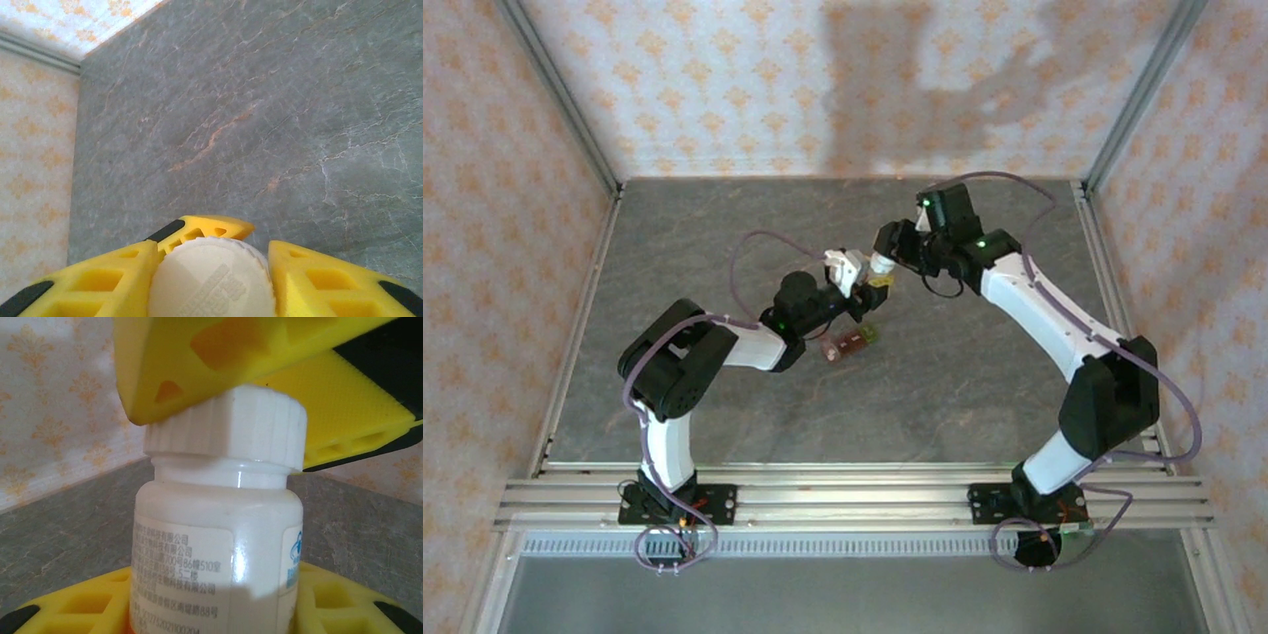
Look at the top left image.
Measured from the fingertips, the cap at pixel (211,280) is 1.6cm away.
